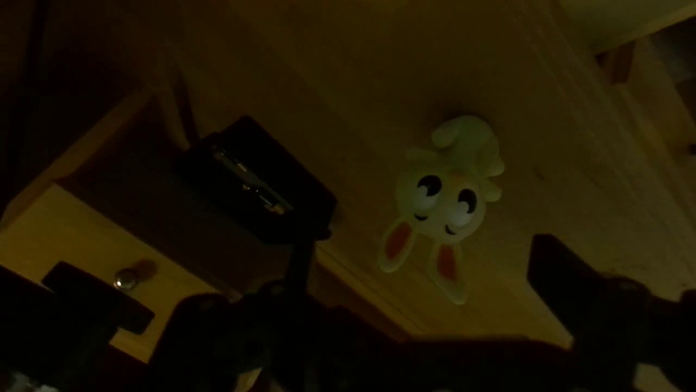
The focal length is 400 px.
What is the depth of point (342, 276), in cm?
66.5
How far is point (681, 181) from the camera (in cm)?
26.8
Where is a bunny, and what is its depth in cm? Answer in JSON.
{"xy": [448, 190], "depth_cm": 23.7}
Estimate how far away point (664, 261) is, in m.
0.326
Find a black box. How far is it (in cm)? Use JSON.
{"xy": [261, 179], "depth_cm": 42.2}
